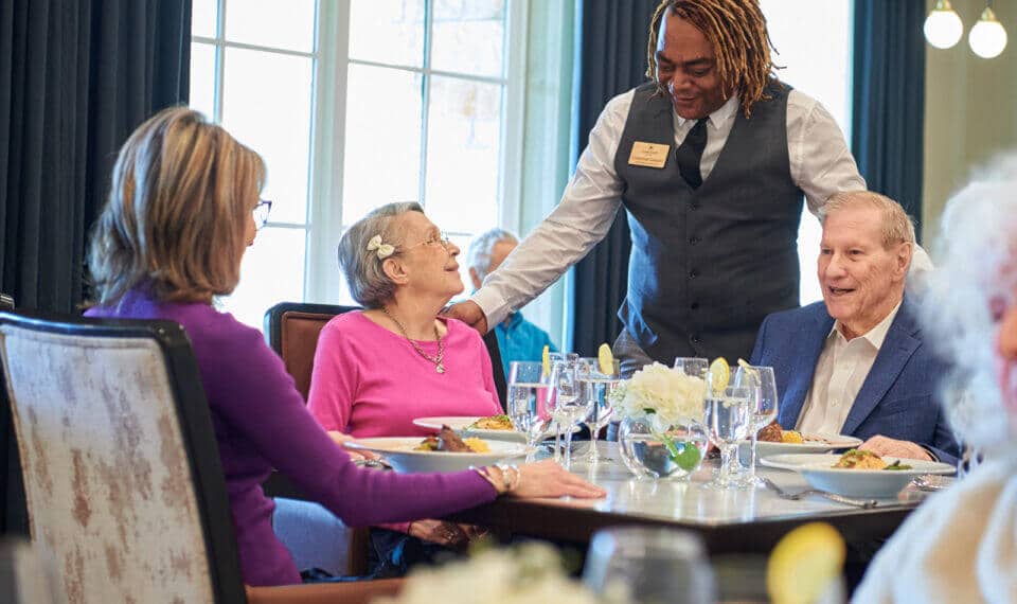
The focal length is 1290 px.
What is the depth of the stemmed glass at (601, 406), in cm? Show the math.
Edges: (613, 360), (595, 463)
True size ≈ 18.7 cm
Size in pixels = √((613 - 595)² + (463 - 360)²) = 105 px
Depth = focal length · true size / size in pixels = 1290 · 18.7 / 105 = 229.7 cm
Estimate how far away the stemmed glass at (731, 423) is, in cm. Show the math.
Edges: (725, 360), (717, 486)
True size ≈ 20.7 cm
Size in pixels = √((725 - 717)² + (486 - 360)²) = 126 px
Depth = focal length · true size / size in pixels = 1290 · 20.7 / 126 = 211.9 cm
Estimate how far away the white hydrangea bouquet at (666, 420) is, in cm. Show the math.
Edges: (658, 362), (658, 478)
True size ≈ 19.1 cm
Size in pixels = 478 - 362 = 116 px
Depth = focal length · true size / size in pixels = 1290 · 19.1 / 116 = 212.4 cm
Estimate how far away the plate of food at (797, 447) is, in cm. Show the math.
Edges: (740, 448), (861, 440)
True size ≈ 22.4 cm
Size in pixels = √((861 - 740)² + (448 - 440)²) = 121 px
Depth = focal length · true size / size in pixels = 1290 · 22.4 / 121 = 238.8 cm
